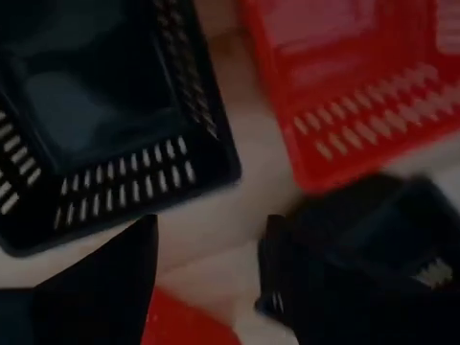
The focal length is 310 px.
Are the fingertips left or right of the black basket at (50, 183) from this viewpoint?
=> right
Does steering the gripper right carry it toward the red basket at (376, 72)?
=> yes
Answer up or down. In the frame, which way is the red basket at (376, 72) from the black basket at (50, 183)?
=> up
